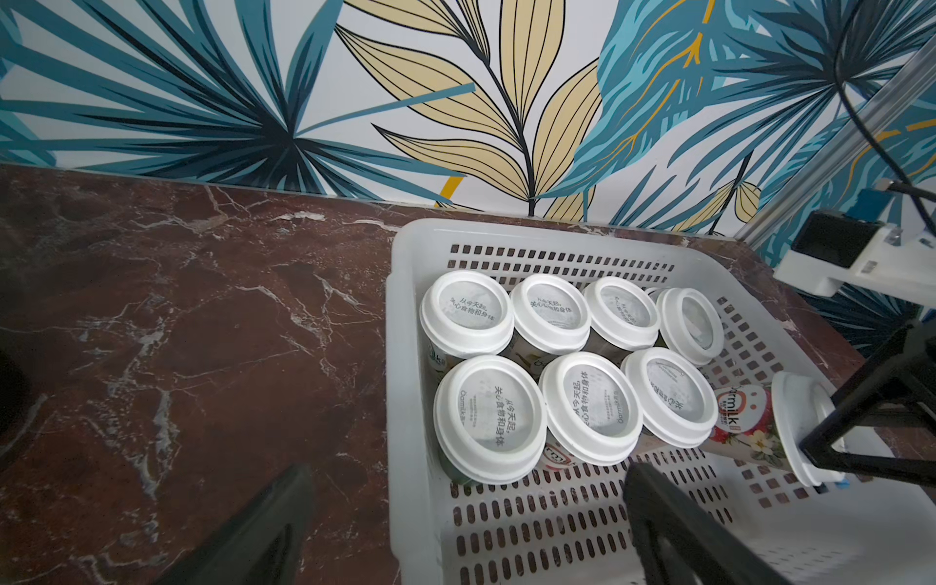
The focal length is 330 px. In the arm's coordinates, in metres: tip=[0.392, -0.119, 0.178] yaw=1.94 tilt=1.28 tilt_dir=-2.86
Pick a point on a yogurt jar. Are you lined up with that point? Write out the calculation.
Yogurt jar: pixel (489, 409)
Going straight down, the gripper lands at: (425, 527)
Gap right in the image ~ 0.040 m
Gap up in the image ~ 0.067 m
Image right, in the arm's axes = (cos(yaw), sin(yaw)) = (cos(1.94), sin(1.94)) = (-0.361, 0.933)
Image up, in the arm's axes = (-sin(yaw), cos(yaw)) = (-0.933, -0.361)
Move = gap right * image right + gap up * image up = 0.040 * (-0.361, 0.933) + 0.067 * (-0.933, -0.361) = (-0.077, 0.013) m
Goal = tip + move = (0.392, -0.119) + (-0.077, 0.013) = (0.315, -0.106) m
Length of the move = sqrt((-0.077)**2 + 0.013**2) = 0.078 m
Lined up (within 0.02 m)? 0.078 >= 0.02, so no
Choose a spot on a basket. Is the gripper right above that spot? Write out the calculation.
Basket: pixel (544, 529)
Going straight down, the gripper lands at: (425, 527)
Gap right in the image ~ 0.105 m
Gap up in the image ~ 0.024 m
Image right, in the arm's axes = (cos(yaw), sin(yaw)) = (cos(1.94), sin(1.94)) = (-0.361, 0.933)
Image up, in the arm's axes = (-sin(yaw), cos(yaw)) = (-0.933, -0.361)
Move = gap right * image right + gap up * image up = 0.105 * (-0.361, 0.933) + 0.024 * (-0.933, -0.361) = (-0.060, 0.089) m
Goal = tip + move = (0.392, -0.119) + (-0.060, 0.089) = (0.332, -0.030) m
Length of the move = sqrt((-0.060)**2 + 0.089**2) = 0.107 m
Lined up (within 0.02 m)? 0.107 >= 0.02, so no
